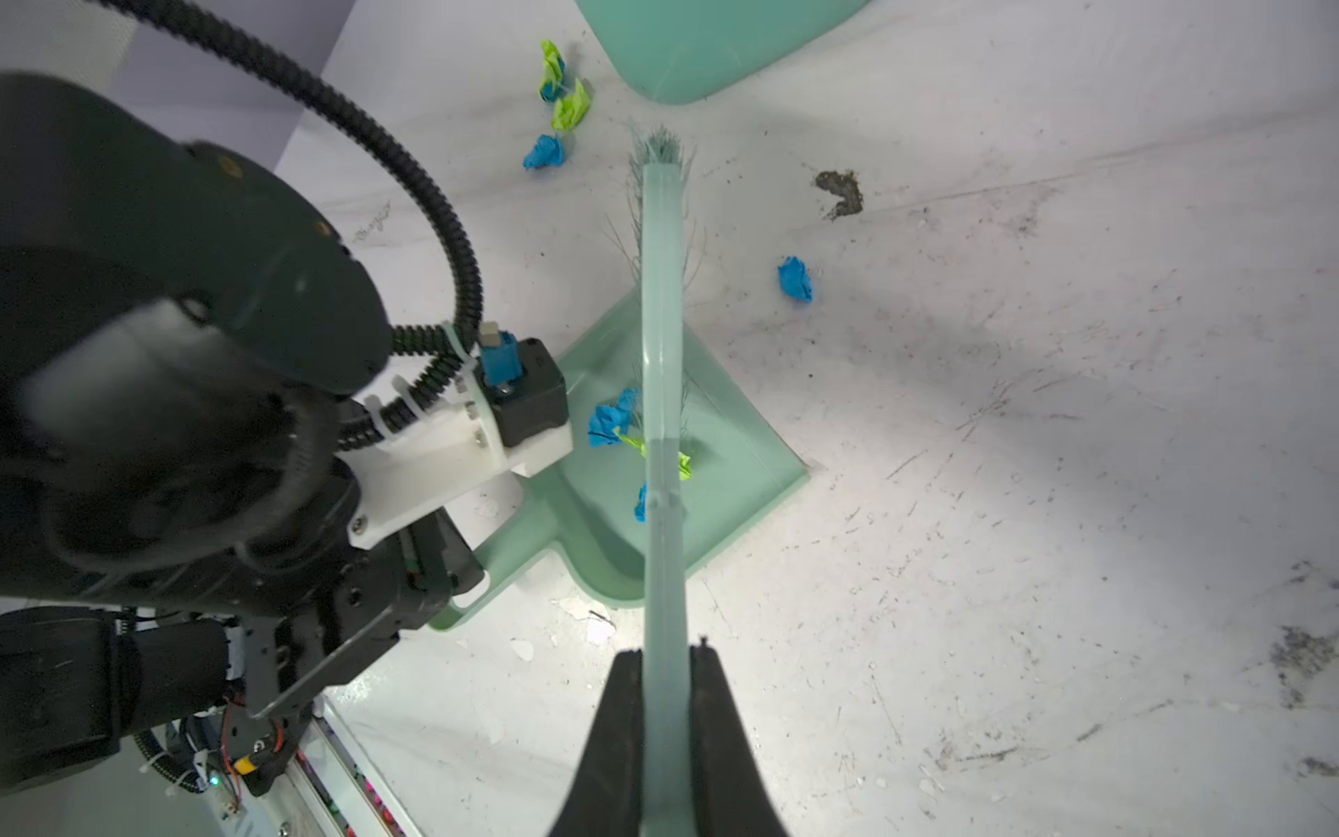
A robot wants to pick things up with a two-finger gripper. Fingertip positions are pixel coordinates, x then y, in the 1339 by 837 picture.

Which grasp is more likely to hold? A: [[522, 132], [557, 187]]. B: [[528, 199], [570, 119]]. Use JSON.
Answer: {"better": "A", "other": "blocked"}

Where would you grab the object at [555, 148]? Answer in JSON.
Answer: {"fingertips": [[515, 176], [580, 143]]}

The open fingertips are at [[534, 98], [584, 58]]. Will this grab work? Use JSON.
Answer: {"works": true}

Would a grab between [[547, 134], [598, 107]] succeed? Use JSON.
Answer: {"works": false, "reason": "slips"}

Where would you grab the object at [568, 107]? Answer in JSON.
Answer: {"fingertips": [[536, 111], [594, 71]]}

